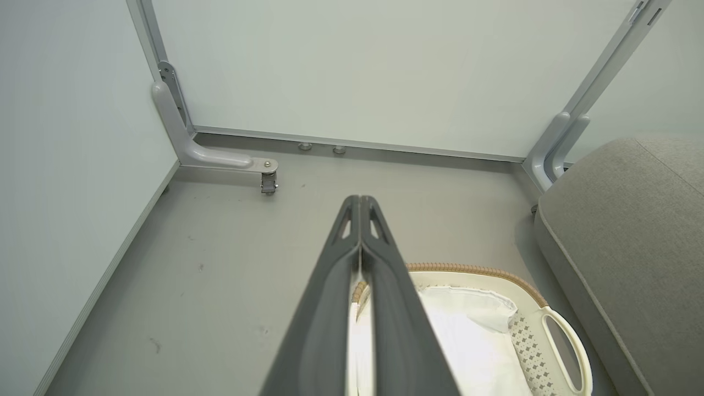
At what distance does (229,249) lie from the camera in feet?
1.77

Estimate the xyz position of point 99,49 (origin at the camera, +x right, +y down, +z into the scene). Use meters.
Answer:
(-0.337, -0.187, 0.339)

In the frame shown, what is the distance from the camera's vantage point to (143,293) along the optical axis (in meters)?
0.46

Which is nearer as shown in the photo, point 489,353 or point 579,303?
point 489,353

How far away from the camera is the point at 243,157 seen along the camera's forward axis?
1.976 feet

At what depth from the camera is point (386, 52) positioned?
1.842ft

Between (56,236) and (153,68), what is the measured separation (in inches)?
12.20

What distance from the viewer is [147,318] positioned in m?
0.43

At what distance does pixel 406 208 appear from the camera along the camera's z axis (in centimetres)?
68.0

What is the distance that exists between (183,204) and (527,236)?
83.0cm

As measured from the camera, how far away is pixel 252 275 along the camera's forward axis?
1.673 ft

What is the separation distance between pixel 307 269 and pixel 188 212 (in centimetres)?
30.0

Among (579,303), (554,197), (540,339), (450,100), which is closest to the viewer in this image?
(540,339)

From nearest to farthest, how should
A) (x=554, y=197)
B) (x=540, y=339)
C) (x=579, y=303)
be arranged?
(x=540, y=339)
(x=579, y=303)
(x=554, y=197)

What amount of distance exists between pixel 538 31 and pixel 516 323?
1.865 feet

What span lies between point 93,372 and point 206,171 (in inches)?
17.35

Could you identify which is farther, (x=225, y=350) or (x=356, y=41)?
(x=356, y=41)

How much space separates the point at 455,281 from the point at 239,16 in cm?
61.2

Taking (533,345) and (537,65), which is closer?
(533,345)

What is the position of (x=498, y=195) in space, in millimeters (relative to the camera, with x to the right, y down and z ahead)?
(418, 17, 761)

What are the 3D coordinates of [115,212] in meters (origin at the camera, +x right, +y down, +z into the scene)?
(-0.364, 0.035, 0.401)

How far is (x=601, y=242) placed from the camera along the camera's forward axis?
0.43 m

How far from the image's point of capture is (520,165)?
2.880 ft
